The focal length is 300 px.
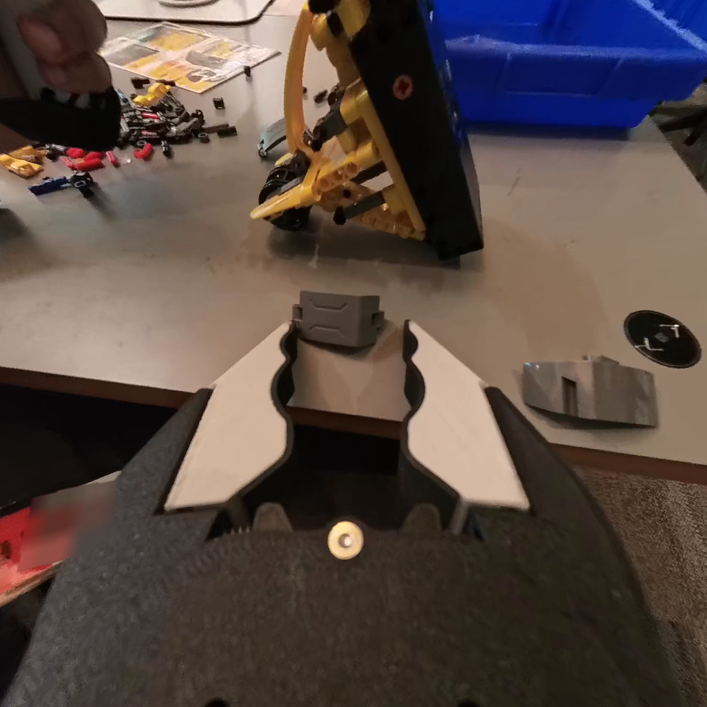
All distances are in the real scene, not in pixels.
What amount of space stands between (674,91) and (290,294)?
318 millimetres

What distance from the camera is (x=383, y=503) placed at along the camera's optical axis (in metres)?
0.14

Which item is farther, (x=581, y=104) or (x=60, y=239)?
(x=581, y=104)

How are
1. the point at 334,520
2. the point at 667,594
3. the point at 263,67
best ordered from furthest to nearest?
the point at 667,594 > the point at 263,67 > the point at 334,520

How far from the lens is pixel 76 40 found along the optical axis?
0.15 meters

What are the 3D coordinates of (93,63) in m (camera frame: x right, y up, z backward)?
(-0.145, 0.162, -0.166)

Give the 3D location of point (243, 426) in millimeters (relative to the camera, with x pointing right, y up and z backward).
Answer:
(-29, -20, -79)

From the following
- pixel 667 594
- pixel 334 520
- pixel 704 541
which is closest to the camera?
pixel 334 520

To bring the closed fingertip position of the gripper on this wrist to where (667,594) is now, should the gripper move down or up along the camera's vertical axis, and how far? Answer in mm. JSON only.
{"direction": "down", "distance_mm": 568}

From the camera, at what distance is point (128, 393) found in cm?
14.7

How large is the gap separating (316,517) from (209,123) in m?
0.32

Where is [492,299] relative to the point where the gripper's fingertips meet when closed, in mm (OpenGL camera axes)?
(78, 16, -13)

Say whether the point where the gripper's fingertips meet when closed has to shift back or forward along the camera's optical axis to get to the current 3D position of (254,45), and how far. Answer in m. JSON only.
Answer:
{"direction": "forward", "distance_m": 0.194}

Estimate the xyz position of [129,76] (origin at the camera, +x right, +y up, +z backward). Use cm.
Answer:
(-23.1, 28.6, -30.6)

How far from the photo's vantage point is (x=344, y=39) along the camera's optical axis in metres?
0.11

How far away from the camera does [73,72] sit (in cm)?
16.1

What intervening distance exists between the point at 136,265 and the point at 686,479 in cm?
31.2

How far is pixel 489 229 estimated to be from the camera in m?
0.19

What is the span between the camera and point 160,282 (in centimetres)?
17.1

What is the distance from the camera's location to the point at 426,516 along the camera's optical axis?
0.193ft

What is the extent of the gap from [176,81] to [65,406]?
334 millimetres

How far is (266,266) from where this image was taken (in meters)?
0.18

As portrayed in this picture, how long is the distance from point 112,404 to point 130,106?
27.0 cm

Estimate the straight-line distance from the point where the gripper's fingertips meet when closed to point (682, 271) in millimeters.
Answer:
199

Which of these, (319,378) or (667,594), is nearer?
(319,378)

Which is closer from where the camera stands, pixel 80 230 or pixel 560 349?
pixel 560 349

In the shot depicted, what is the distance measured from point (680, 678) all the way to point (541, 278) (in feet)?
3.33
